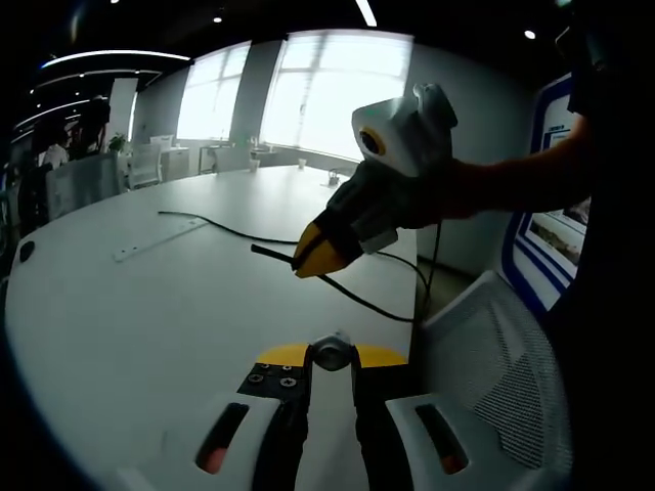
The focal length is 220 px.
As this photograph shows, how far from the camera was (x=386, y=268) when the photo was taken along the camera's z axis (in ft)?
1.758

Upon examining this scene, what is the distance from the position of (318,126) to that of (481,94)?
2088 millimetres

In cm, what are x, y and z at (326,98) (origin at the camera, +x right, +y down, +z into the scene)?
(-5.4, -192.1, 230.7)

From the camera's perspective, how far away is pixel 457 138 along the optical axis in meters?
1.851

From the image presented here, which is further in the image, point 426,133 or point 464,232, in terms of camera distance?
point 464,232

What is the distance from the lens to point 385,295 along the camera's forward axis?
433 millimetres

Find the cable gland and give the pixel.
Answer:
(333, 351)

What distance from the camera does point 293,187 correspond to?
44.68 inches

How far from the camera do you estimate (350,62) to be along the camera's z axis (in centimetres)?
199.3

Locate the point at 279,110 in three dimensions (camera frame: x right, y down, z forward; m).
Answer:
(-0.736, -1.970, 2.601)

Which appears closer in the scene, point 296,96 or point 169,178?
point 296,96

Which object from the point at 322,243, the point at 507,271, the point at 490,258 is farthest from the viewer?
the point at 490,258

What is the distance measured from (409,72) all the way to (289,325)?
275.8cm

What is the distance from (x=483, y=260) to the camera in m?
2.101

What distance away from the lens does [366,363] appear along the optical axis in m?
0.088

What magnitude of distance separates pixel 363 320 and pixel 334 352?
25.8 cm

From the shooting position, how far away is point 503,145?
162.3 cm

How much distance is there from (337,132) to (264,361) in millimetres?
2792
